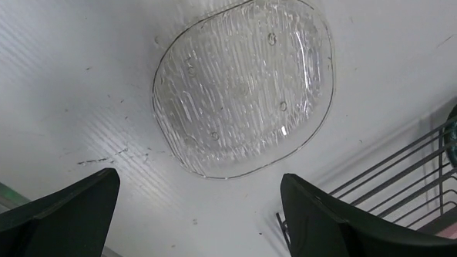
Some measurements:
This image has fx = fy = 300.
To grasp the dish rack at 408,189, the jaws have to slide right.
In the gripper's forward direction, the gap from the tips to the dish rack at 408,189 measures 0.127 metres.
